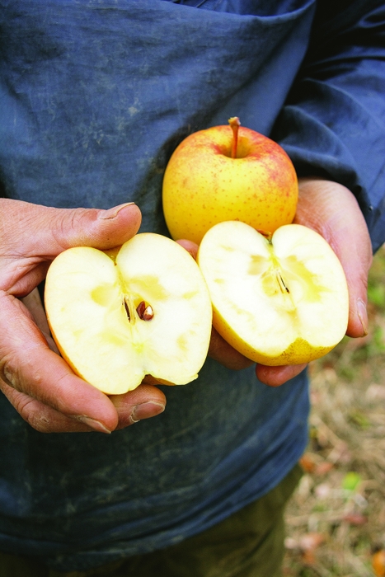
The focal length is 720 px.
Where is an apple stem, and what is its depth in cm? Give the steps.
Pixel: (235, 133)
Edges: (234, 116), (234, 157)
Apparent size = 157 - 116 = 41 px
Physical size ≈ 2.2 cm
Depth = focal length * physical size / apparent size = 720 * 2.2 / 41 = 38.6 cm
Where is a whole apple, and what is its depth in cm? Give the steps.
Pixel: (228, 181)
Edges: (162, 191), (294, 173)
Apparent size = sqrt((294 - 162)^2 + (191 - 173)^2) = 133 px
Physical size ≈ 7.1 cm
Depth = focal length * physical size / apparent size = 720 * 7.1 / 133 = 38.4 cm
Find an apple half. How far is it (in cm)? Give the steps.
Pixel: (130, 313)
Edges: (44, 293), (209, 331)
Apparent size = sqrt((209 - 44)^2 + (331 - 293)^2) = 169 px
Physical size ≈ 8.1 cm
Depth = focal length * physical size / apparent size = 720 * 8.1 / 169 = 34.5 cm
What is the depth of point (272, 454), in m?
0.463
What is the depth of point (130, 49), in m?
0.368
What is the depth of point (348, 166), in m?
0.408
